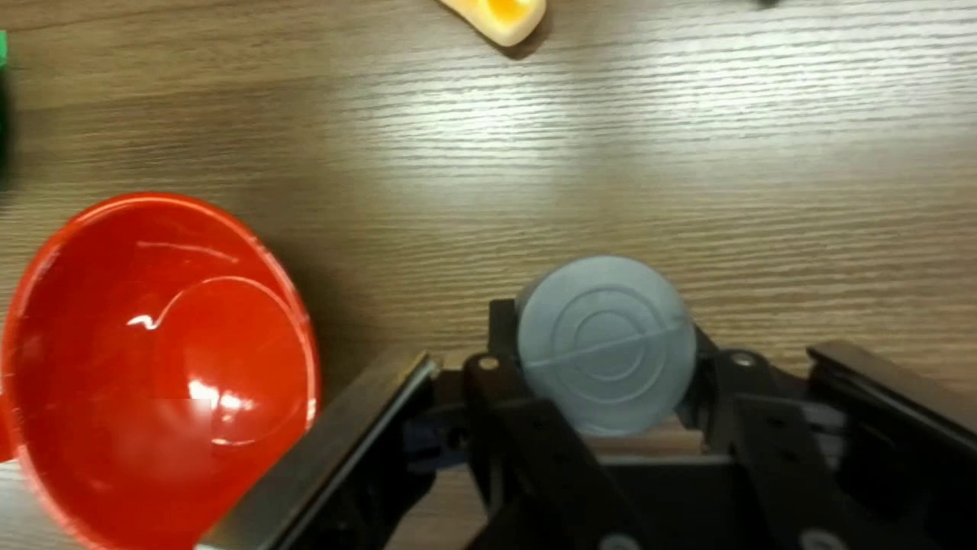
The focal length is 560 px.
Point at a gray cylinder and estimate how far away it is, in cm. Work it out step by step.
Pixel: (607, 344)
Opposite edges: (567, 263), (649, 428)
Span in the image = √((649 − 567)² + (428 − 263)²) = 184 px
Actual span ≈ 4.4 cm
Distance from the camera = focal length × actual span / span in the image = 560 × 4.4 / 184 = 13.4 cm
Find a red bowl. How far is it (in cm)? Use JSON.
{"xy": [159, 328], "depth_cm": 29.2}
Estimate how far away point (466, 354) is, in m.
0.257
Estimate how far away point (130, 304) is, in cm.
28.4
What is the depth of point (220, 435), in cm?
28.5
